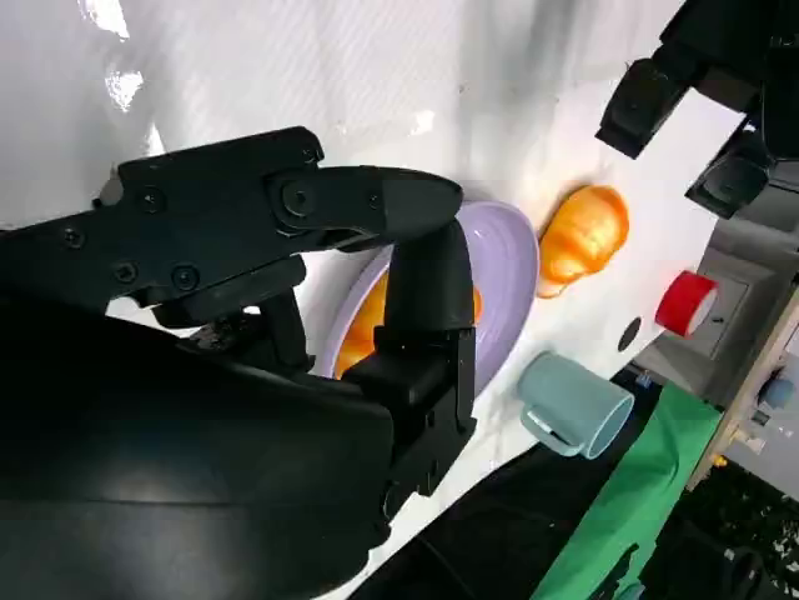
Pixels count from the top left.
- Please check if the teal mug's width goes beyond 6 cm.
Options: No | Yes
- Yes
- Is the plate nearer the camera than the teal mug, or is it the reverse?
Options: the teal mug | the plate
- the plate
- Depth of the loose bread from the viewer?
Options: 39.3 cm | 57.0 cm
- 39.3 cm
